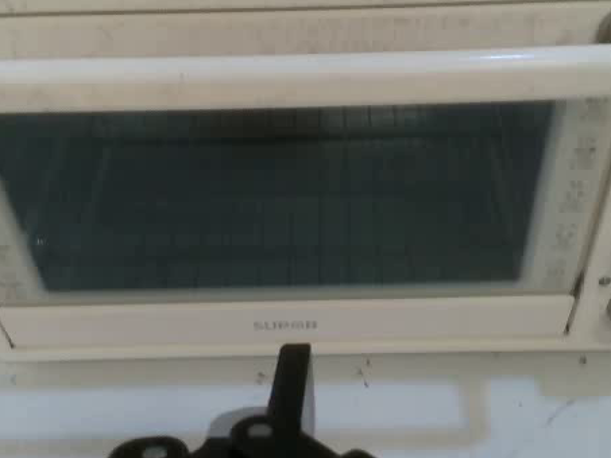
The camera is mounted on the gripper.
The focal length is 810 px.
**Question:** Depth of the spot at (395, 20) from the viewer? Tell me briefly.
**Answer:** Close to 0.404m.

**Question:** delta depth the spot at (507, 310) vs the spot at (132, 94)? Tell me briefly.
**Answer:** Close to 0.183m.

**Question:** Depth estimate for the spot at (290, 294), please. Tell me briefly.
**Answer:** 0.576m, roughly.

